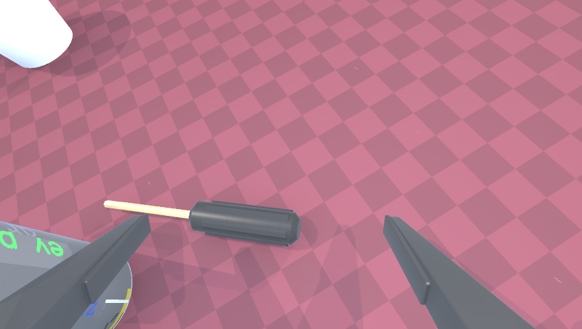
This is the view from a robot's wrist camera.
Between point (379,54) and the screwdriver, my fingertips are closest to the screwdriver.
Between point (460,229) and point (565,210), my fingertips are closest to point (460,229).
